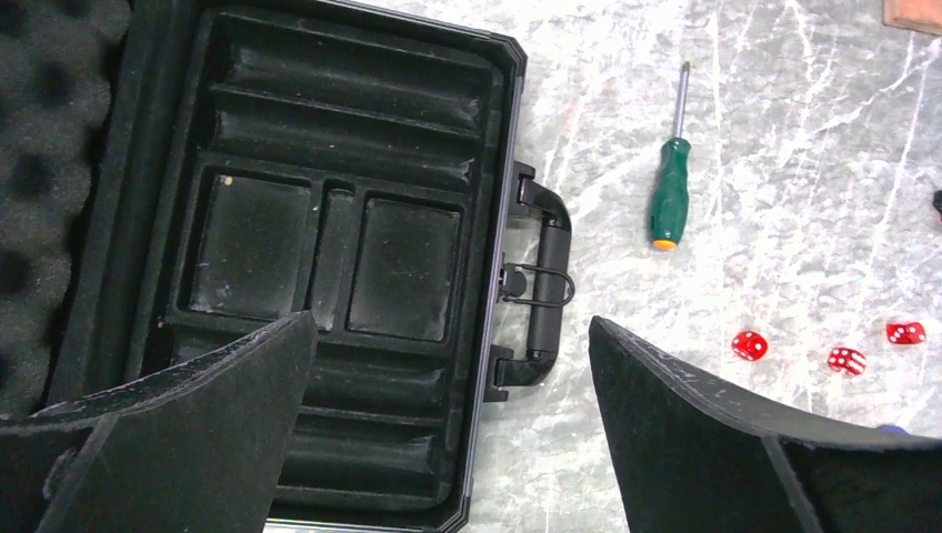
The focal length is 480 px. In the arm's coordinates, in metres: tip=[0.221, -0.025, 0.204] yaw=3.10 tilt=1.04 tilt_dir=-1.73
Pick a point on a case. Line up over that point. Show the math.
Case: pixel (322, 233)
Spot straight below the gripper: (410, 330)
Offset right in the image: about -0.062 m
Offset up in the image: about 0.064 m
Image right, in the arm's axes = (cos(yaw), sin(yaw)) = (cos(3.10), sin(3.10)) = (-0.999, 0.042)
Image up, in the arm's axes = (-sin(yaw), cos(yaw)) = (-0.042, -0.999)
Move = offset right * image right + offset up * image up = -0.062 * (-0.999, 0.042) + 0.064 * (-0.042, -0.999) = (0.059, -0.067) m
Target = tip + move = (0.221, -0.025) + (0.059, -0.067) = (0.280, -0.092) m
Distance to move = sqrt(0.059^2 + (-0.067)^2) = 0.089 m
Already lined up (within 0.02 m)? 0.089 >= 0.02, so no
